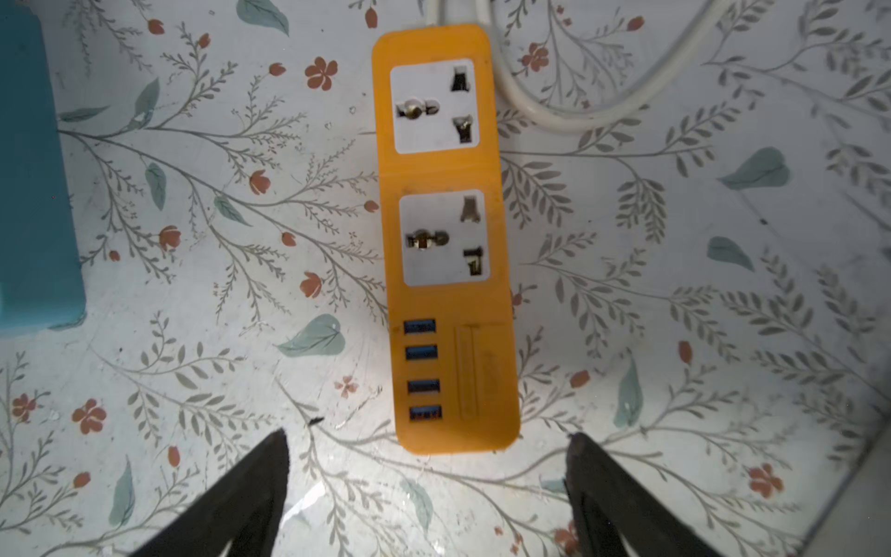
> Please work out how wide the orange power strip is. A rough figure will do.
around 2 in
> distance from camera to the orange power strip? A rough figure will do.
around 5 in
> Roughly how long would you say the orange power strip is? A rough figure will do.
around 6 in
